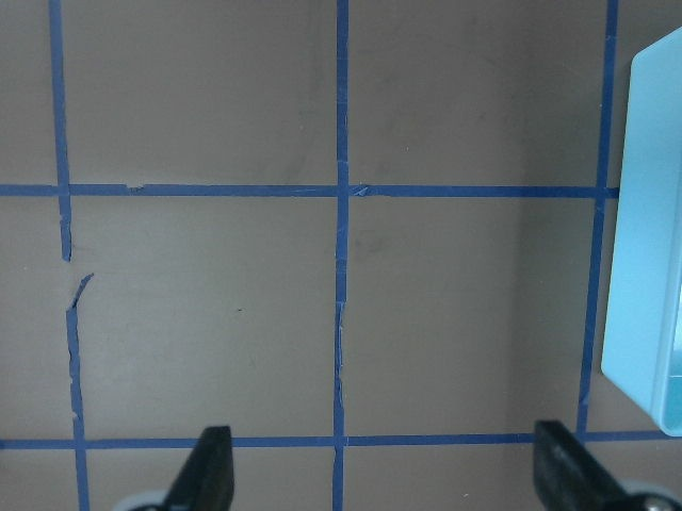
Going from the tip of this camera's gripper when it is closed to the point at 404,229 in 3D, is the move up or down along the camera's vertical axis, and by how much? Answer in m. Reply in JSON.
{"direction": "up", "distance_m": 0.081}

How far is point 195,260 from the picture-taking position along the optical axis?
1.473 feet

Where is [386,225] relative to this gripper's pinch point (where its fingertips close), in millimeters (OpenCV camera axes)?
(25, -85, 292)

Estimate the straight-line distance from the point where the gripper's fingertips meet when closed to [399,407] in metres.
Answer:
0.332

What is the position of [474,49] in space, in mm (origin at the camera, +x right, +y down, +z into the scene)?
(112, -179, 433)

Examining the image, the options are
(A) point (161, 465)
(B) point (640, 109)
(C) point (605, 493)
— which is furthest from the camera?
(A) point (161, 465)

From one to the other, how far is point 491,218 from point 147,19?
0.349 m

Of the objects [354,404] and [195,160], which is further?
[354,404]

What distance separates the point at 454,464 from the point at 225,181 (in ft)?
1.154

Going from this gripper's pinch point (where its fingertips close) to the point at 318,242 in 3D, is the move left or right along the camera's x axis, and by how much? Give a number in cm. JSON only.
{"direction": "left", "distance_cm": 3.8}

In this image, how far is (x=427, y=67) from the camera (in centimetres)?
43.4

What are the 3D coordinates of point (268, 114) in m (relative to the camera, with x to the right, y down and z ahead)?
(-0.070, -0.121, 0.434)

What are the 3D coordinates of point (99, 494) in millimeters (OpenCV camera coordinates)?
(-241, 236, 477)

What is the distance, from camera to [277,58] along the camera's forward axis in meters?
0.427

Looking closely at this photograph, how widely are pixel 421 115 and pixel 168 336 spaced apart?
0.307m

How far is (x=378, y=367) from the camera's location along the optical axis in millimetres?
471

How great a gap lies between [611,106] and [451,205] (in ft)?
0.555

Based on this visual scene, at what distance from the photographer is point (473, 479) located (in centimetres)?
49.1

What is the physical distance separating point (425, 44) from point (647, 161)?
0.212 meters

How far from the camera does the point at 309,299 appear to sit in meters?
0.459

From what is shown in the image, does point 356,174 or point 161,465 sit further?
point 161,465

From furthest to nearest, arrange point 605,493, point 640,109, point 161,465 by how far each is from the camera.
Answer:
point 161,465
point 640,109
point 605,493

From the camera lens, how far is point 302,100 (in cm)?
43.3

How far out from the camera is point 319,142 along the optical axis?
43.9cm

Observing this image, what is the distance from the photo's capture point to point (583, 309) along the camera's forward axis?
1.545 feet

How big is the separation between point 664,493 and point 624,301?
0.228 m
